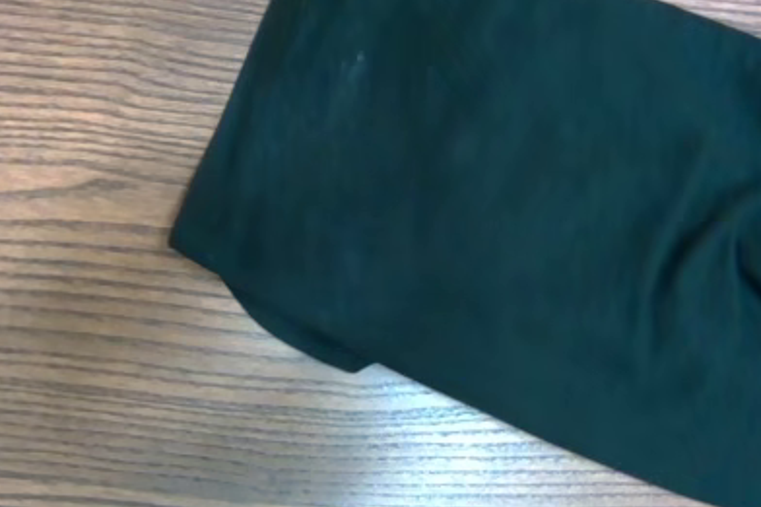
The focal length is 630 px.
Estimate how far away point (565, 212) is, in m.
0.251
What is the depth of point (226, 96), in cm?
24.5
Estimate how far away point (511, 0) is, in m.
0.246
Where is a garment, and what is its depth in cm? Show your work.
Pixel: (550, 199)
Endpoints: (546, 438), (751, 37)
Apparent size = √((751 − 546)² + (438 − 37)²) = 450 px
Physical size ≈ 18.0 cm
Depth = focal length × physical size / apparent size = 630 × 18.0 / 450 = 25.2 cm
